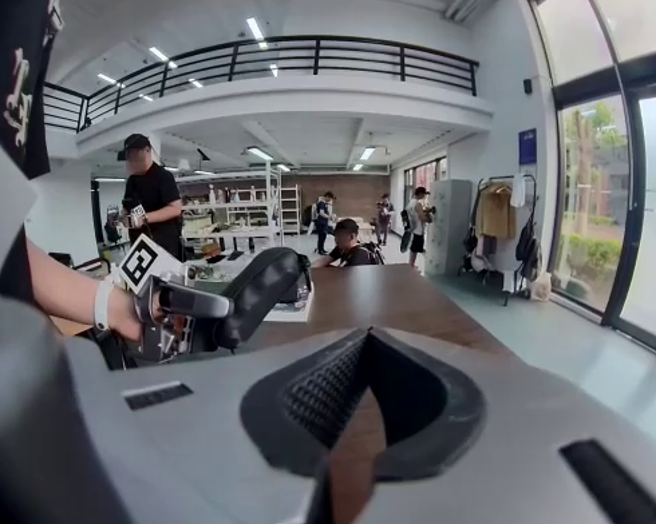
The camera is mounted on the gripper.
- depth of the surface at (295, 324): 0.76 meters
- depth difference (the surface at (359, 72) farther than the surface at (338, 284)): 1.09 meters
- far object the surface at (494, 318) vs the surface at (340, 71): The surface at (340, 71)
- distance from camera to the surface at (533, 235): 1.51 meters
